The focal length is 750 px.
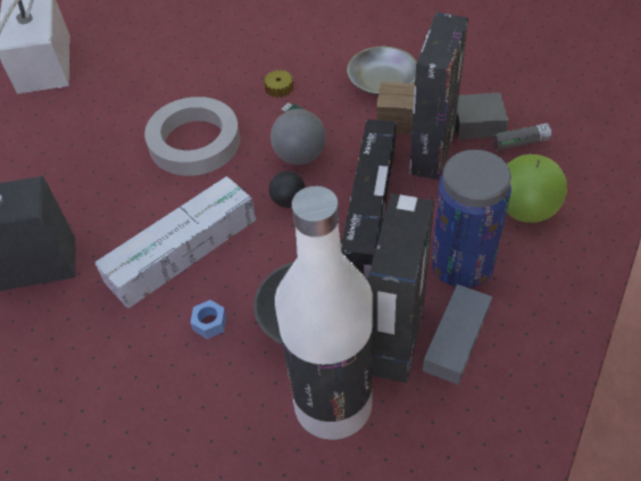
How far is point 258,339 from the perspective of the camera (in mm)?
782

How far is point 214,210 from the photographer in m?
0.838

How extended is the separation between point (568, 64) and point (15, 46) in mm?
726

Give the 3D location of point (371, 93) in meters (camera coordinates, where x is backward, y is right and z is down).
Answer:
(-0.981, 0.066, -0.191)

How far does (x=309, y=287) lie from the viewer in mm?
542

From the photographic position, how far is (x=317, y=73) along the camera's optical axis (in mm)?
1030

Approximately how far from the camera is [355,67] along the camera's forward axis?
39.92 inches

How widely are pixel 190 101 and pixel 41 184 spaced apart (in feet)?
0.832

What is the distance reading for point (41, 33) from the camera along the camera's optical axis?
3.245 feet

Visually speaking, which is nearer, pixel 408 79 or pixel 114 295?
pixel 114 295

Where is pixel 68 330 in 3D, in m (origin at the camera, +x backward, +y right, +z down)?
(-0.802, -0.263, 0.094)

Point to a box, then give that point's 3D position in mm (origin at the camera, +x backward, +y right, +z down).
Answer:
(480,116), at (-922, 197, -153)

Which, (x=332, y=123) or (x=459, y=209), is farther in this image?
(x=332, y=123)

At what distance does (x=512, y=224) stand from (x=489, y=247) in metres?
0.121

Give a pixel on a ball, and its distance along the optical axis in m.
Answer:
(298, 137), 0.877 m

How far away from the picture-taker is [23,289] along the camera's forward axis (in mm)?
837

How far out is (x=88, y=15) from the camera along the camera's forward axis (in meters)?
1.132

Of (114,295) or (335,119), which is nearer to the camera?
(114,295)

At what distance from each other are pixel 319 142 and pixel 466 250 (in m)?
0.241
